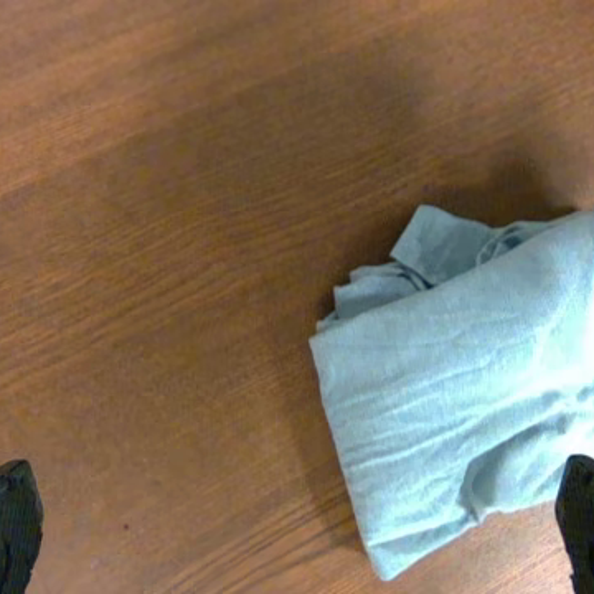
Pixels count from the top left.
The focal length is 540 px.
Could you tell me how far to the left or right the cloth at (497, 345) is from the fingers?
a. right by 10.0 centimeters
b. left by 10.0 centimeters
a
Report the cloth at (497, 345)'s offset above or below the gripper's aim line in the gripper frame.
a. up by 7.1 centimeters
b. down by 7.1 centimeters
b
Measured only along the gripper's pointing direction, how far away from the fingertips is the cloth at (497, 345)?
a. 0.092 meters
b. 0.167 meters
b
